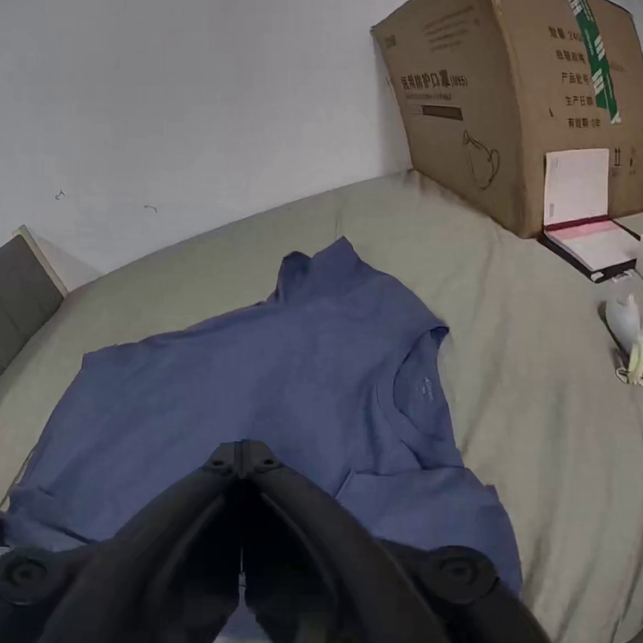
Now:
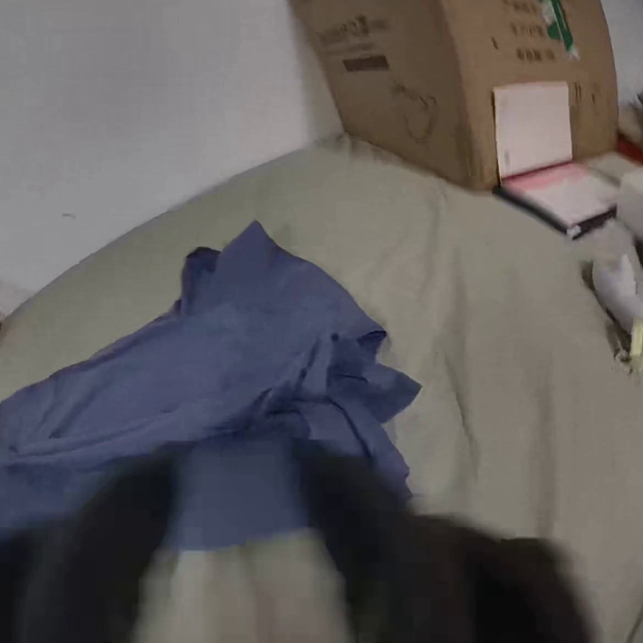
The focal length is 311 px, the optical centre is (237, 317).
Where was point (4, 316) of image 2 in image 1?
[67, 291]
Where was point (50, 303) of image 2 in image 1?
[124, 284]
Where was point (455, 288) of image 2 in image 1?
[500, 308]
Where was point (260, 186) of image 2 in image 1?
[338, 208]
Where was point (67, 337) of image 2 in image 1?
[151, 314]
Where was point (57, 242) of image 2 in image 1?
[134, 230]
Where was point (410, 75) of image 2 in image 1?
[479, 131]
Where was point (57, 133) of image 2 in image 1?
[152, 130]
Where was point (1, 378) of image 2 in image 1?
[70, 344]
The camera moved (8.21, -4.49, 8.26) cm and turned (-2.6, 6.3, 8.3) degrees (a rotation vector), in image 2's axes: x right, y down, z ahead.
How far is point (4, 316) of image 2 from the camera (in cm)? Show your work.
Match in image 1: (67, 291)
Lens distortion: too large to triangulate
Depth by eye: about 114.1 cm
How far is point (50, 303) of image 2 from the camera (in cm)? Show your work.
Match in image 1: (124, 284)
Lens distortion: too large to triangulate
Depth by eye: about 85.4 cm
